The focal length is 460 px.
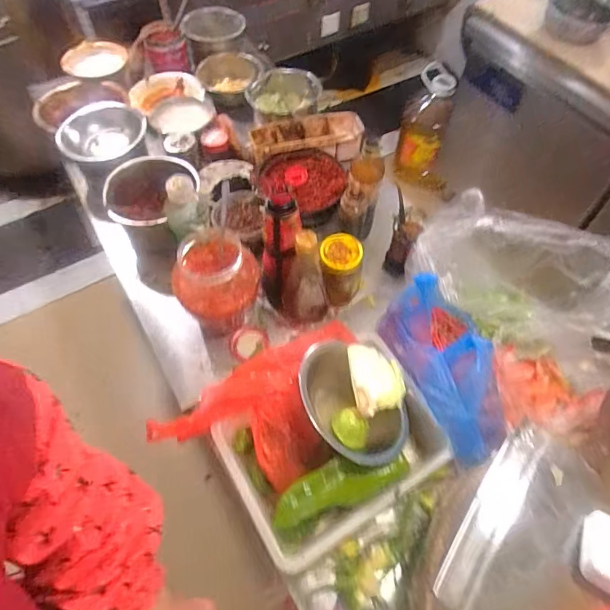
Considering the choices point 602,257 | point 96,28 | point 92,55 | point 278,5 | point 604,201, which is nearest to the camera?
point 602,257

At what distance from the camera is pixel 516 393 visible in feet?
2.296

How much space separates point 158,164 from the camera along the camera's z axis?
92.4 cm

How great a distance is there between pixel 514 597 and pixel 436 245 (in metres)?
0.453

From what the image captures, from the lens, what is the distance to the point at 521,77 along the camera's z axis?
1.409m

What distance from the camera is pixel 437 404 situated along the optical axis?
0.620 m

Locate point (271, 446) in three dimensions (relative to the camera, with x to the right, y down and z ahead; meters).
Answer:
(-0.040, 0.178, 0.609)

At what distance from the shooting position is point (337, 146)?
101.8cm

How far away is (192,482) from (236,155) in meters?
0.975

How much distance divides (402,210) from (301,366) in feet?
1.155

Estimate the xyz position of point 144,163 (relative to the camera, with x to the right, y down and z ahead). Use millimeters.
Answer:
(-312, -281, 918)

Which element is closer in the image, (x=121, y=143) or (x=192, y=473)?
(x=121, y=143)

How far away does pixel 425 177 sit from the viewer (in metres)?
1.994

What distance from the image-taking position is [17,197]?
198.5 centimetres

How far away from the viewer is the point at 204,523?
1427mm

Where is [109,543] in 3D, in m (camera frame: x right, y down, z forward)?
(-0.161, 0.198, 0.420)

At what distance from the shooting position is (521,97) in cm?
145.9

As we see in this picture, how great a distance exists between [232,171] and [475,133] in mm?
1143

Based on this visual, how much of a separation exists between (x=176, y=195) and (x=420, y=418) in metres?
0.514

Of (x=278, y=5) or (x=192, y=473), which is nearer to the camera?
(x=192, y=473)

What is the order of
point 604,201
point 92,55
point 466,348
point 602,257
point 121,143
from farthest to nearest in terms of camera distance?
point 604,201 → point 92,55 → point 121,143 → point 602,257 → point 466,348

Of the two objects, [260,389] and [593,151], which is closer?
[260,389]

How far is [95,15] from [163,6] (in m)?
0.272
